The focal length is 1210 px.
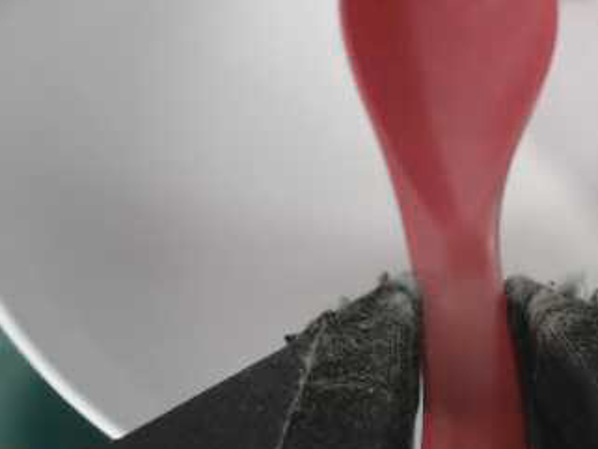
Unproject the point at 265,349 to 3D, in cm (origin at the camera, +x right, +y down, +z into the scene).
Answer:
(-0.6, 2.4, 23.1)

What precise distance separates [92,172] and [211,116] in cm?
3.0

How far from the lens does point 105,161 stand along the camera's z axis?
9.02 inches

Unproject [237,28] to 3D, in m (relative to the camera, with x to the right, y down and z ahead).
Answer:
(-0.012, -0.039, 0.243)

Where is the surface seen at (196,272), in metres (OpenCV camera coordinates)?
(-0.020, 0.009, 0.235)

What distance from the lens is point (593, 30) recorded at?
0.770ft

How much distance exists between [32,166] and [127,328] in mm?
33

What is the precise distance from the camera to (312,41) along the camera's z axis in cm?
24.5

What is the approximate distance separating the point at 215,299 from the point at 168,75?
0.04 metres

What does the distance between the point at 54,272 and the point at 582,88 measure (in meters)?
0.11

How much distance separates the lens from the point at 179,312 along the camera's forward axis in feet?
0.75

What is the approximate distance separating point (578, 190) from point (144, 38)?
0.09 metres

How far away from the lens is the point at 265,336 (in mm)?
234

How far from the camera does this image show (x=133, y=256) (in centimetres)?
22.8

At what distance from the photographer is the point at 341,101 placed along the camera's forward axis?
247mm

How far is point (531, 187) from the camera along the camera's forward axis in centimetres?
24.2

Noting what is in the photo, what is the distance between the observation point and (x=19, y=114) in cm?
21.6

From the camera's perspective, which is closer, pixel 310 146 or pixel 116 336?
pixel 116 336

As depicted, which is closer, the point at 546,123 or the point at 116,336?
the point at 116,336

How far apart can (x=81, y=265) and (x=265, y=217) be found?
4.2 centimetres
